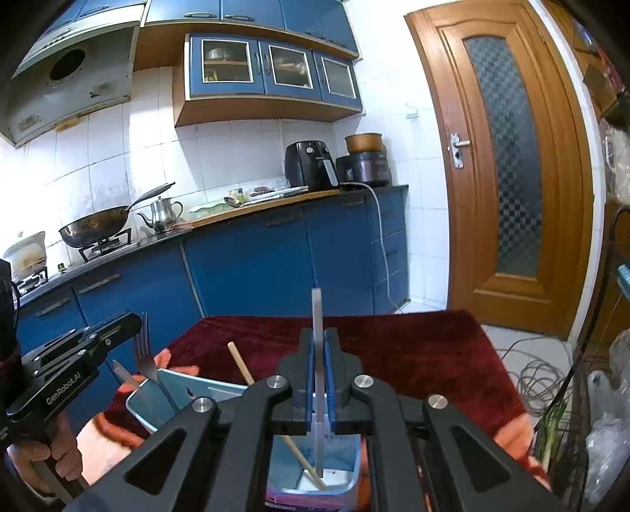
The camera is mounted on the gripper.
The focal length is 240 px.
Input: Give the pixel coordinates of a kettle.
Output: [162, 212]
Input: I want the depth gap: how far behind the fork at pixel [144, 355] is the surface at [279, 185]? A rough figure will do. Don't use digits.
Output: One hundred nineteen centimetres.
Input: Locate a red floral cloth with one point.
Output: [414, 355]
